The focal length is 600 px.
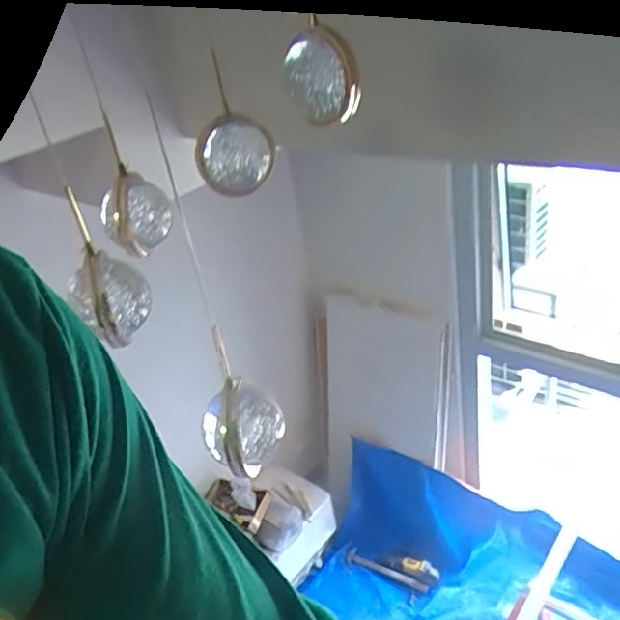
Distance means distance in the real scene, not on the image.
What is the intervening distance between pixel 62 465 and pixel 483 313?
2.230 m

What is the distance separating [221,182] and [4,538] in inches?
28.92

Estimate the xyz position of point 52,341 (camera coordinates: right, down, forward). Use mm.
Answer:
(-104, 13, 242)

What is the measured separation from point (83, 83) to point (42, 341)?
56.1 centimetres

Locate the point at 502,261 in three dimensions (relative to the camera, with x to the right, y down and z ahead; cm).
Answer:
(77.7, -19.7, 241.7)

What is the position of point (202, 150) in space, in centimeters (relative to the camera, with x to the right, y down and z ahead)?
(-14.9, -22.1, 83.0)

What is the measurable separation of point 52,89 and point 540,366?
2261mm

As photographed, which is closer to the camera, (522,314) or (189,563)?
(189,563)

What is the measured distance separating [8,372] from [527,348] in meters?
2.330

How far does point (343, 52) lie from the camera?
0.675m

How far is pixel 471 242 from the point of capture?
2038 millimetres

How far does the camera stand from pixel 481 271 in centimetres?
216.3

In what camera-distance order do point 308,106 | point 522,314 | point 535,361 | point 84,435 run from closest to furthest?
point 84,435, point 308,106, point 535,361, point 522,314

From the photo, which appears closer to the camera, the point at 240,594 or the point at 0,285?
the point at 0,285

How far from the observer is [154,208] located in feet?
2.727

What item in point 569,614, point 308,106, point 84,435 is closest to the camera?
point 84,435

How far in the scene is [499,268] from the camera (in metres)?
2.440

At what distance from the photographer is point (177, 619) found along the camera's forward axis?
0.254 meters

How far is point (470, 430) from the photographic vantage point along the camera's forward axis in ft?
8.830

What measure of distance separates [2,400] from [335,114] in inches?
24.01

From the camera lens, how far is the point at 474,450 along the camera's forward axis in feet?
8.951

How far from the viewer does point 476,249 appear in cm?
204.4

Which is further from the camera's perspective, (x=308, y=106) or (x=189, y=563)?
(x=308, y=106)
